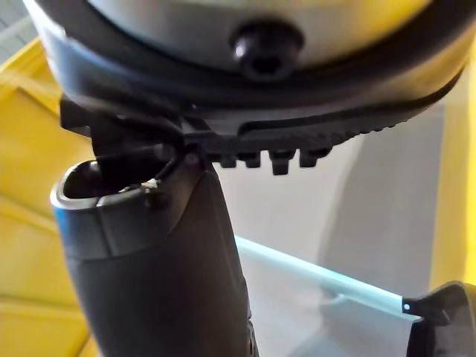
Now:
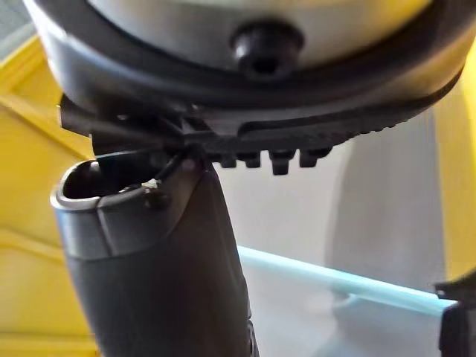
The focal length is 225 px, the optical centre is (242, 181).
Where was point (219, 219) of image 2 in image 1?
on the gripper
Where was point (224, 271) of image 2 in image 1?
on the gripper
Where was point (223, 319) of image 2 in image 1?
on the gripper
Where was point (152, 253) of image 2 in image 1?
on the gripper
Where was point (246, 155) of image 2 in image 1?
on the gripper
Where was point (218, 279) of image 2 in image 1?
on the gripper
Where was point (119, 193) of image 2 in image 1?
on the gripper
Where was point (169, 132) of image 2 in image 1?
on the gripper
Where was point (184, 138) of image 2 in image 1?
on the gripper
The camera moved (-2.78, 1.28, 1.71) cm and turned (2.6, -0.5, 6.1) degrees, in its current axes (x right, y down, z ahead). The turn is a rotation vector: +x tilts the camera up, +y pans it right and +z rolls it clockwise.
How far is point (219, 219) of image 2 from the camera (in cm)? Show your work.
In image 1: it moves with the camera, so can't triangulate
Depth ≈ 8.0 cm
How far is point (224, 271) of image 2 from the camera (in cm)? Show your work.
In image 1: it moves with the camera, so can't triangulate
Depth ≈ 8.0 cm
